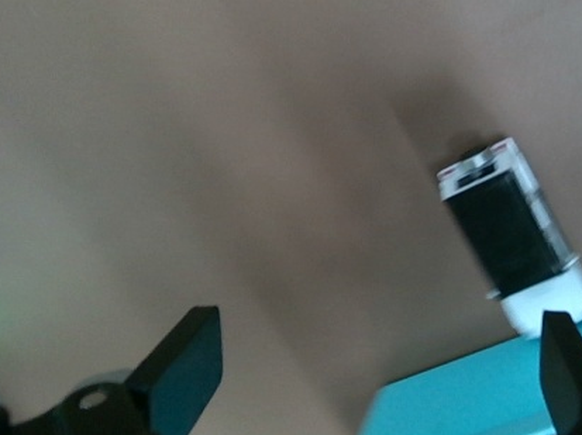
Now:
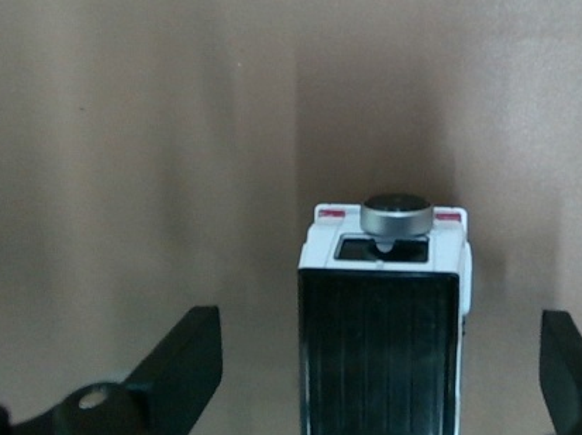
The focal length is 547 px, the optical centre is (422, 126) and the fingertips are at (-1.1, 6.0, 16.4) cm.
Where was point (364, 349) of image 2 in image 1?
[488, 220]
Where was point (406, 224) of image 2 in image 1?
[480, 160]
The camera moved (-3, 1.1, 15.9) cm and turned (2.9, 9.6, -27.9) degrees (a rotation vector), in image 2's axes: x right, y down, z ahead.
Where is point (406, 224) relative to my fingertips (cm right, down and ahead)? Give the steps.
Same point in image 1: (480, 160)
Lens distortion: small
With the camera's turn undone = (480, 160) rotated by (-2.9, -9.6, 27.9) degrees = (362, 188)
Disparity in x = 362 − 406 = -44 px
Pixels from centre = 362 − 422 = -60 px
Depth = (focal length × move right − pixels from centre × move ahead) ÷ disparity = (547 × (-3) − (-60) × 15.9) ÷ (-44) = (-1641 − (-954)) ÷ (-44) = -687 ÷ (-44) = 15.6 cm
Right of the camera = (x − centre x) × depth ÷ focal length = (406 − 422) × 15.6 ÷ 547 = -0.5 cm
Down from the camera = (y − centre y) × depth ÷ focal length = (224 − 126) × 15.6 ÷ 547 = 2.8 cm
From the fingertips = (right, down, depth) − fingertips = (-0.5, 2.8, 15.6) − (-1.1, 6.0, 16.4) = (0.6, -3.2, -0.8) cm
Between the fingers? no
